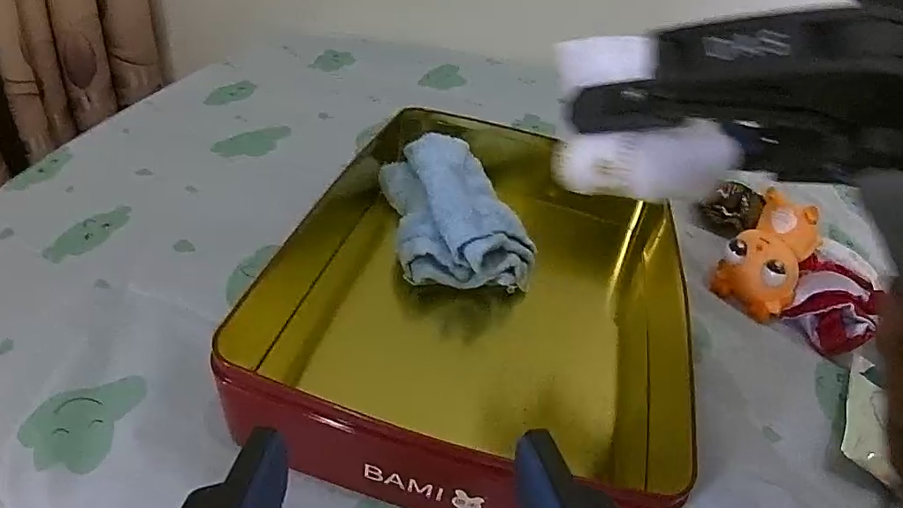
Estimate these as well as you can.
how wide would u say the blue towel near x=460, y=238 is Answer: roughly 6.4 centimeters
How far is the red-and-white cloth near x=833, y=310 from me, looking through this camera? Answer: roughly 25.8 centimeters
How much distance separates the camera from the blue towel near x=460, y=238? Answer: roughly 26.6 centimeters
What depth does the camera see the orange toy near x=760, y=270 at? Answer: roughly 27.5 centimeters
